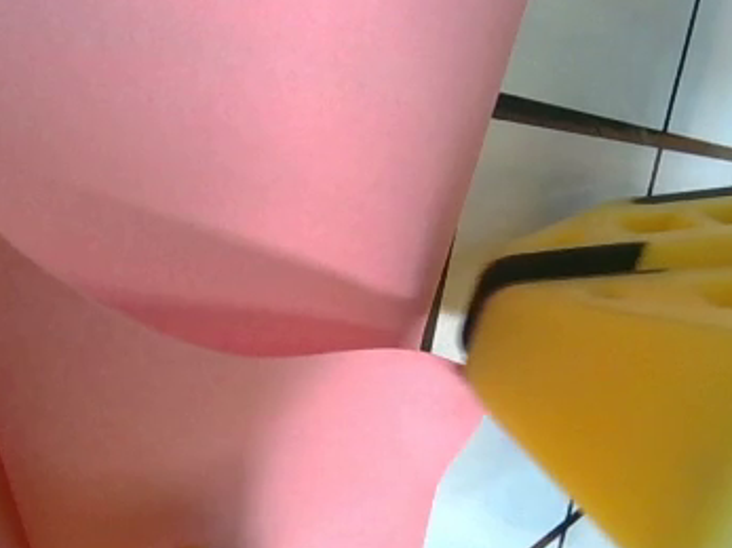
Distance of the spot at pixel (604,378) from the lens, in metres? It's about 0.100 m away.
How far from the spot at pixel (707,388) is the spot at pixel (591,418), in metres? Just about 0.014 m.
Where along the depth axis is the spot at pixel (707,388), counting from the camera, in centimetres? Somewhere near 9.2 cm.
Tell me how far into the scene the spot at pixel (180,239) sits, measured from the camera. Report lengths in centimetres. Approximately 7.9 cm.
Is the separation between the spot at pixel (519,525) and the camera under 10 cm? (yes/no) no
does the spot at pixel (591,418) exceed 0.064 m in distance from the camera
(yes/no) yes
